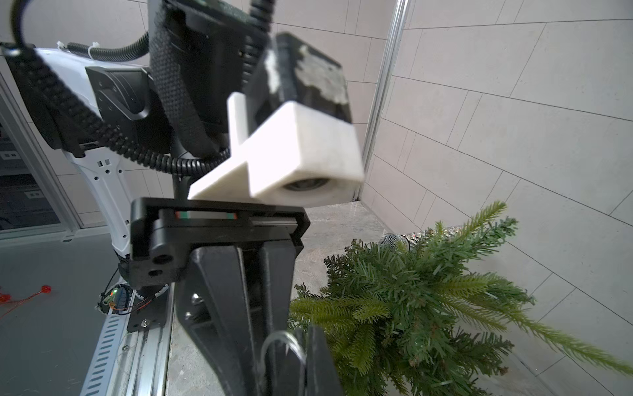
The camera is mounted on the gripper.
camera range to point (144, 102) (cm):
18
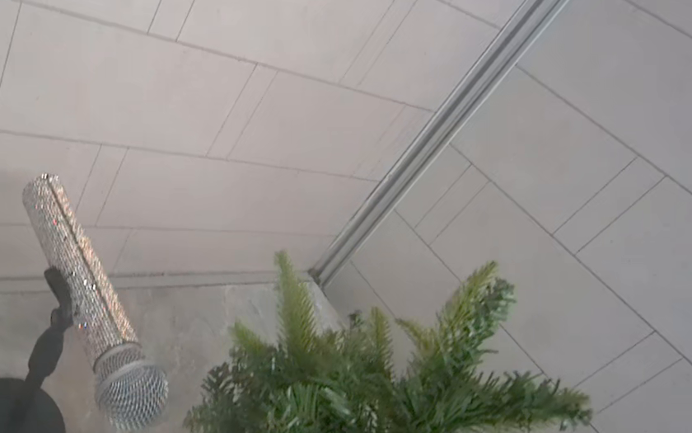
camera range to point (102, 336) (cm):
35
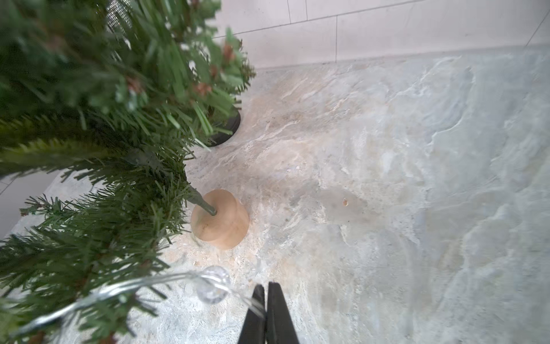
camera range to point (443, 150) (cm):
27
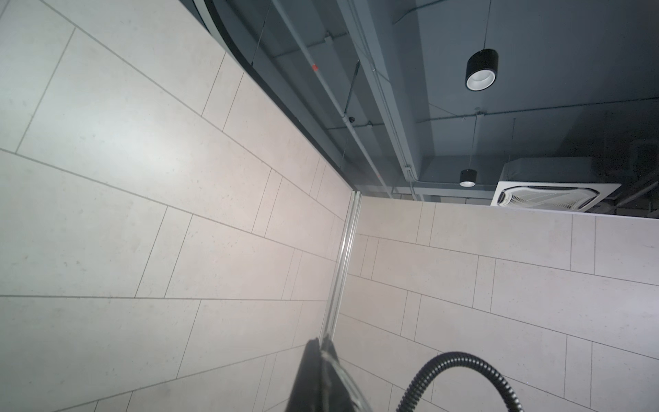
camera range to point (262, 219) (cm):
45
